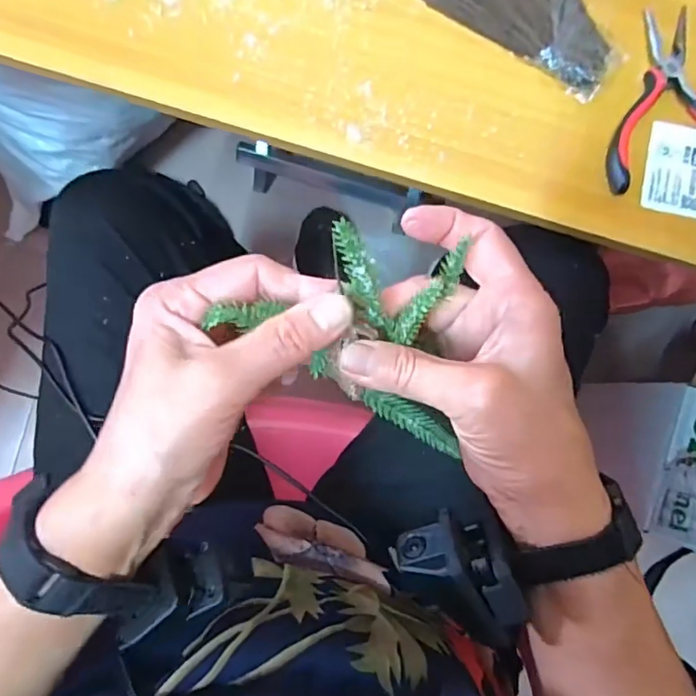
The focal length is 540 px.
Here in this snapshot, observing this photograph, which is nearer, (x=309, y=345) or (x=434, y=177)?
(x=309, y=345)

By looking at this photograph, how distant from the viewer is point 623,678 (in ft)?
0.807

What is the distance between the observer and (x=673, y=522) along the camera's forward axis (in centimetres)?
59.8

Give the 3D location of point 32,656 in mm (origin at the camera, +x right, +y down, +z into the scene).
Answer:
(-134, 131, 224)

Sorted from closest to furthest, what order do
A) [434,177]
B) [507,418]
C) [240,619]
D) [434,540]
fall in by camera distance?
[507,418] < [434,540] < [240,619] < [434,177]

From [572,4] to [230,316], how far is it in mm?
312

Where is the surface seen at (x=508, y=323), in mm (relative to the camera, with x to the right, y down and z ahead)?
(65, -10, 221)

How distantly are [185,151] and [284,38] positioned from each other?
0.525 meters

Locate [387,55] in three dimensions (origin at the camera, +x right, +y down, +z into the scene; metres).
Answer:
(0.025, -0.189, 0.354)

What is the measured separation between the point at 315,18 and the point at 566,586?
35.5cm

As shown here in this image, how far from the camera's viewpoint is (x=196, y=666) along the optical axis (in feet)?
0.810

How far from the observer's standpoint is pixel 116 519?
20.6 cm

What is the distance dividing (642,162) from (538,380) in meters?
0.243

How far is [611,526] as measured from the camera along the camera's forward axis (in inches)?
8.73

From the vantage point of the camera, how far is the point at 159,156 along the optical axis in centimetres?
80.5

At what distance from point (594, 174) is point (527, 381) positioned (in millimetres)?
223

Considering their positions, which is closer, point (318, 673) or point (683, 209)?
point (318, 673)

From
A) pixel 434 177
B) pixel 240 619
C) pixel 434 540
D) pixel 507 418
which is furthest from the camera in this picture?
pixel 434 177

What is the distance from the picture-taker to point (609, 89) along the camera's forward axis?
1.191ft

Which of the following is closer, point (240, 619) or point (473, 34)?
point (240, 619)

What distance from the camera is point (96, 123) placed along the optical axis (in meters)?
0.658

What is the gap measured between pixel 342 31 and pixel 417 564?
1.056ft

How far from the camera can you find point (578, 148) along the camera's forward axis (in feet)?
1.198
